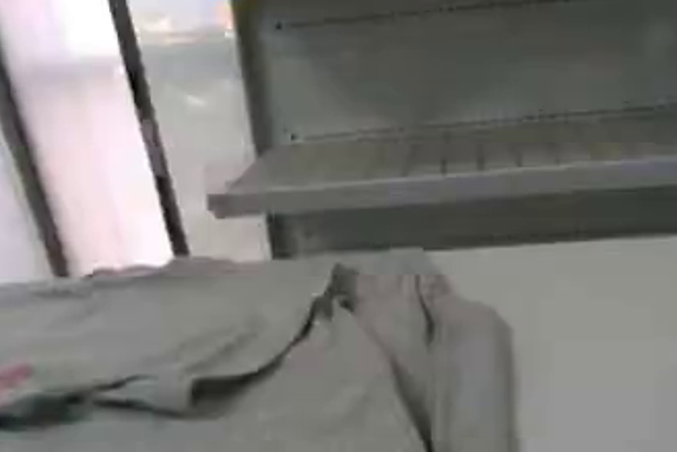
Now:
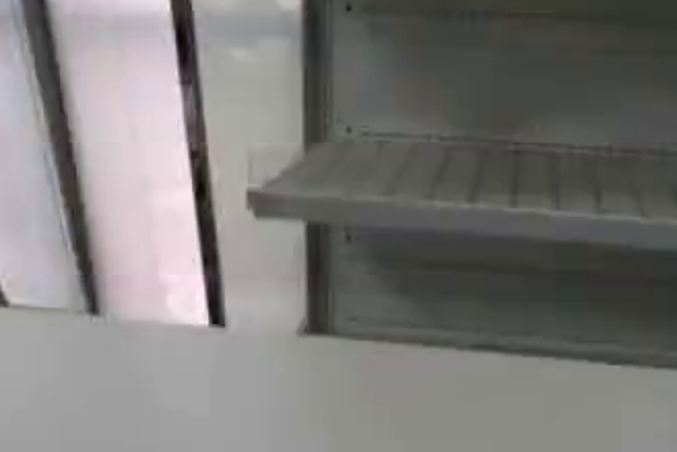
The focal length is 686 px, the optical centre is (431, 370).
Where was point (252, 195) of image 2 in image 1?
[212, 197]
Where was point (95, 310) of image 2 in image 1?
hidden
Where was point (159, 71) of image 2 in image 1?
[116, 110]
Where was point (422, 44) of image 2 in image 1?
[348, 49]
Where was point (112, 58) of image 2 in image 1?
[72, 106]
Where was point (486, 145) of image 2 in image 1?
[419, 131]
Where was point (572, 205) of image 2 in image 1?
[494, 166]
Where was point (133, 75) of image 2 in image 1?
[93, 118]
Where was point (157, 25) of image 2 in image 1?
[109, 70]
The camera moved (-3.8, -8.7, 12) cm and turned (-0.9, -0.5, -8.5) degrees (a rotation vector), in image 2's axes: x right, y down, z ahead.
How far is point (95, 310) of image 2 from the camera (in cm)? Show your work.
Match in image 1: hidden, so can't triangulate
Estimated depth ≈ 177.9 cm
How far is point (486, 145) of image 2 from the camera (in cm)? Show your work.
Match in image 1: (419, 131)
Lens distortion: small
Corrected for the turn = (419, 131) rotated by (0.9, 0.5, 8.5) degrees = (461, 120)
Disparity in x = 461 - 486 = -25 px
Pixels from centre = 461 - 431 = 30 px
Depth = (focal length * move right - pixels from centre * move ahead) / disparity = (686 * (-3.8) - 30 * 12) / (-25) = (-2606.8 - 360) / (-25) = -2966.8 / (-25) = 118.7 cm
